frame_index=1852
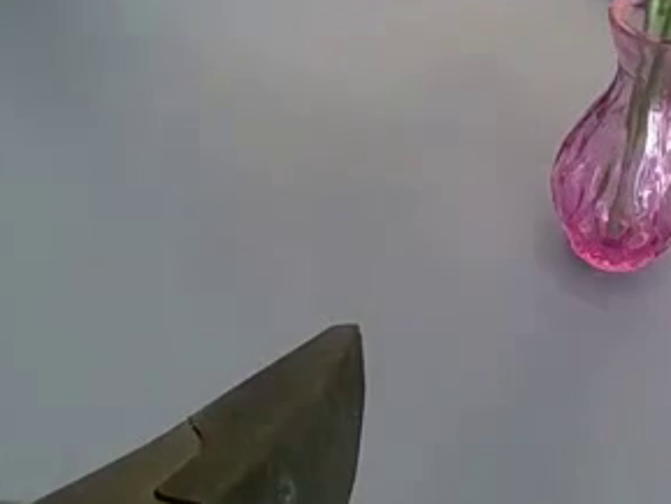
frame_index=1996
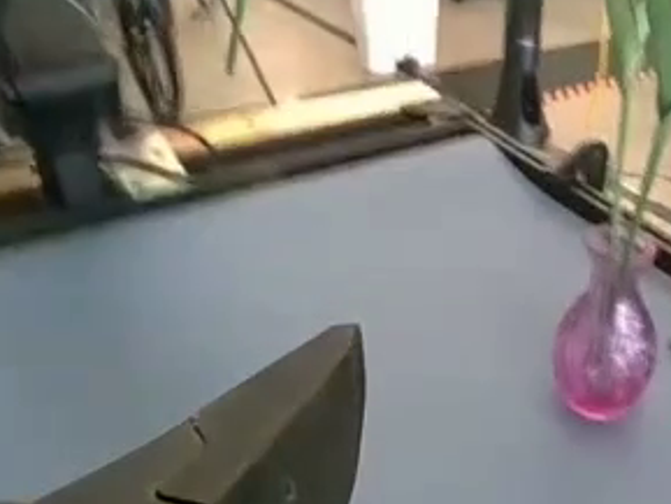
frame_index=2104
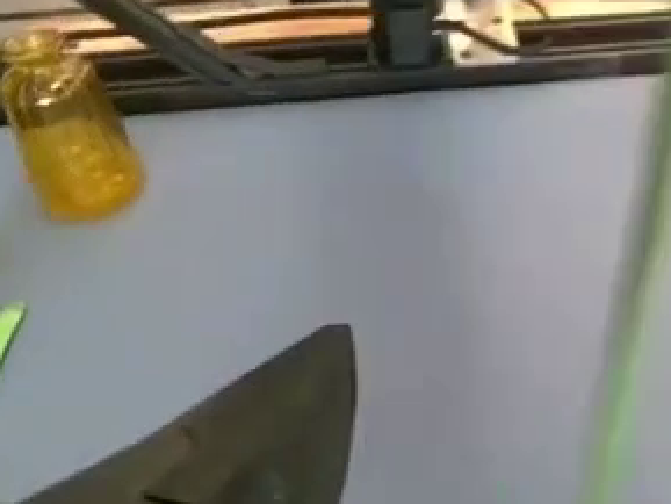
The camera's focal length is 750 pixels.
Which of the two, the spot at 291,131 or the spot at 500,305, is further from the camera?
The spot at 291,131.
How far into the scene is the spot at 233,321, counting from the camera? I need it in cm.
42.2 centimeters.
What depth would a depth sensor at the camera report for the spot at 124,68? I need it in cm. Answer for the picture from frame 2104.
62.5 centimeters.
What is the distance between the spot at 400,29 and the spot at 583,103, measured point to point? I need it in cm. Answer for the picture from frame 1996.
91.3 centimeters.
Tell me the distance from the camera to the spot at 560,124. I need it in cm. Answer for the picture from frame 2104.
50.9 centimeters.
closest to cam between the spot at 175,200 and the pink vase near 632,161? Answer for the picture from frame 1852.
The pink vase near 632,161.
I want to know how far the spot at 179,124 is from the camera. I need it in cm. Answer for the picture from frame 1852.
40.0 centimeters.
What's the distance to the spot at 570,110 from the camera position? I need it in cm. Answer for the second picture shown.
302.8 centimeters.
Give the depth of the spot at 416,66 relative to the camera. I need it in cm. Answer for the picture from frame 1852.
41.9 centimeters.
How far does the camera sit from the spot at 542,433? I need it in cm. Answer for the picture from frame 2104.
33.6 centimeters.
